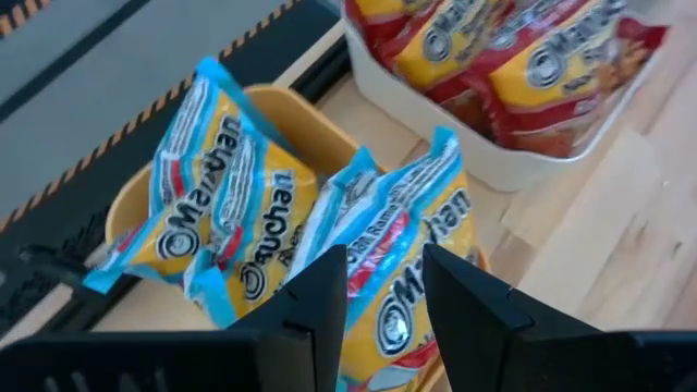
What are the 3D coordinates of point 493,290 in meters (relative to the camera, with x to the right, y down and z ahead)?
(0.030, 0.019, 0.073)

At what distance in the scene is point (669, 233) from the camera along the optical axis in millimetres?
278

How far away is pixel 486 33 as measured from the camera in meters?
0.251

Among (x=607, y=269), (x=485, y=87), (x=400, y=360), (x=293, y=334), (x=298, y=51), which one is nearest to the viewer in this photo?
(x=293, y=334)

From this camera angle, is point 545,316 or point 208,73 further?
point 208,73

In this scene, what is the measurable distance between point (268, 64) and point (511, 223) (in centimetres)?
26.3

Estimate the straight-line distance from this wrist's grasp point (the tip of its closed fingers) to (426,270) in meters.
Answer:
0.015

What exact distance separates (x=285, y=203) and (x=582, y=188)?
24.7 centimetres

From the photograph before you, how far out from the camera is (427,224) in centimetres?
15.7

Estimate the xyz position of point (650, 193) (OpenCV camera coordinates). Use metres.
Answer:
(0.247, -0.006, 0.289)

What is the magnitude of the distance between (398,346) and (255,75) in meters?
0.287

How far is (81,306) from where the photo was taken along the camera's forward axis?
0.263m

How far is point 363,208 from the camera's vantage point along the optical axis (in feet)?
0.554

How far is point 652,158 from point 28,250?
508 mm

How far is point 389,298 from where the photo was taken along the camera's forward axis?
0.470ft

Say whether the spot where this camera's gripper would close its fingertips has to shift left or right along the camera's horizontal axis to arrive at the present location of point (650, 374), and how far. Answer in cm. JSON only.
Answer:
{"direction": "right", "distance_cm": 2.0}

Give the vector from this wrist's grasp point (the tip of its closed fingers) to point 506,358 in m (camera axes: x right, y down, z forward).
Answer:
(0.016, 0.008, -0.051)

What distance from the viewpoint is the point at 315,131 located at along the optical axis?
248mm

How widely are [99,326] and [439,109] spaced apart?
1.009 feet

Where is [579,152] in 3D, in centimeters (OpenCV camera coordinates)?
(14.2, -2.9, 21.8)

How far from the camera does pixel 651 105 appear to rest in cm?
31.5

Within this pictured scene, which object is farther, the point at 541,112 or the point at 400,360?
the point at 541,112

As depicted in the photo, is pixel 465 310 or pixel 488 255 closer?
pixel 465 310

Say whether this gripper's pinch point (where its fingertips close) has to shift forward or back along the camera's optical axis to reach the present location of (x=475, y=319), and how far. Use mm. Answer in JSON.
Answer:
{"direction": "back", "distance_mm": 39}

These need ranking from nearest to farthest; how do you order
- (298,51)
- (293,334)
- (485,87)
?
(293,334) → (485,87) → (298,51)

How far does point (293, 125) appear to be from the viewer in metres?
0.254

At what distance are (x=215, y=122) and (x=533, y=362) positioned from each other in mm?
195
